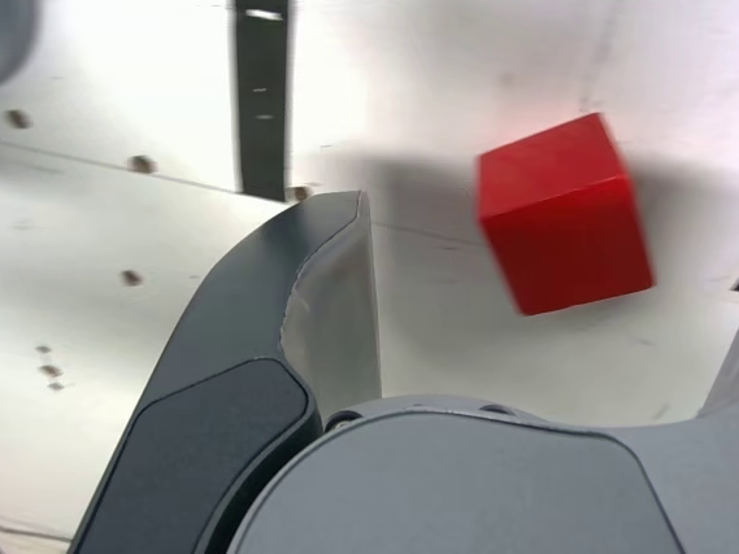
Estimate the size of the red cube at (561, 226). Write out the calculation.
True span ~ 5.4 cm
Endpoints: (538, 134), (581, 302)
Span in the image = sqrt((581 - 538)**2 + (302 - 134)**2) = 173 px
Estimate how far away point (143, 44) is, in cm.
16.9
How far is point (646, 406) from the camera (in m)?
0.232
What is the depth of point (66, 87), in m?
0.183
